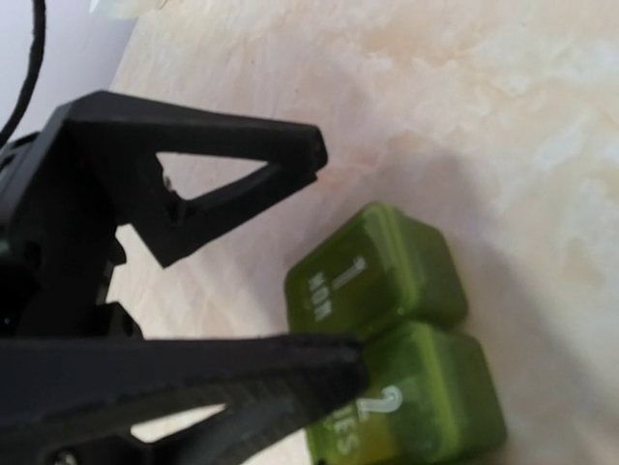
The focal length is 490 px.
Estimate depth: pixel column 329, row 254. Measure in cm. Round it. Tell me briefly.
Depth: 12 centimeters.
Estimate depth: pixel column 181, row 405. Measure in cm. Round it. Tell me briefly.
Depth: 8 centimeters.
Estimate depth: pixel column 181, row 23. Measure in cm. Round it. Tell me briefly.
Depth: 39 centimeters.
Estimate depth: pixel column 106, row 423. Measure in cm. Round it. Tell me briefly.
Depth: 8 centimeters.
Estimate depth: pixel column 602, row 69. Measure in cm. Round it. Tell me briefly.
Depth: 10 centimeters.
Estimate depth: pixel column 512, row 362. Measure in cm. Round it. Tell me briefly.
Depth: 10 centimeters.
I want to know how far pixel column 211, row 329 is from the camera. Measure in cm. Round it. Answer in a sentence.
The camera is 21 centimeters from pixel column 211, row 329.
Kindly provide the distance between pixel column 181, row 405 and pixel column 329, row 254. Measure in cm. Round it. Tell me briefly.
About 5 centimeters apart.
